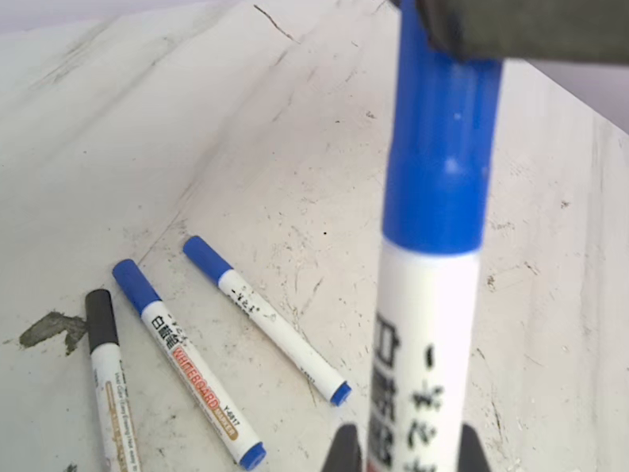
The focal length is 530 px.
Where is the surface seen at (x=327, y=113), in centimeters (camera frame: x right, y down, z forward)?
(1.4, -10.8, 49.6)

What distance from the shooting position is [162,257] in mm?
373

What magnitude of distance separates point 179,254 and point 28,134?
145 millimetres

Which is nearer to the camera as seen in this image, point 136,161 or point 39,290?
point 39,290

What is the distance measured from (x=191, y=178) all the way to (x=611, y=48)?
0.39 m

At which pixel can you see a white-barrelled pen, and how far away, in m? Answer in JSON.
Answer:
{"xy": [427, 345], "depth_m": 0.067}

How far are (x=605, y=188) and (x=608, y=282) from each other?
122 millimetres

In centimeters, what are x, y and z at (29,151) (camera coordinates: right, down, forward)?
(-19.3, -5.9, 40.8)

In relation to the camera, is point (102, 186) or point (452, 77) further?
point (102, 186)

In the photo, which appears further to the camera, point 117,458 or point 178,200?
point 178,200

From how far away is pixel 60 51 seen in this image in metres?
0.48

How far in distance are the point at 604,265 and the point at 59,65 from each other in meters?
0.48

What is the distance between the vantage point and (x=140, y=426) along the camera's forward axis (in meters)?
0.31

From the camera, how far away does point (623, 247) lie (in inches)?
17.80

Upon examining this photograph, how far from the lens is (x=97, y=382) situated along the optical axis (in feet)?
1.01

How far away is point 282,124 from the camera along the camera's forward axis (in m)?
0.47

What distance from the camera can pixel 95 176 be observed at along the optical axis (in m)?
0.40

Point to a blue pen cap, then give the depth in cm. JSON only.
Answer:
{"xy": [442, 147], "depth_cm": 6.3}

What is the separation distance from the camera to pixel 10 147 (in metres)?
0.41
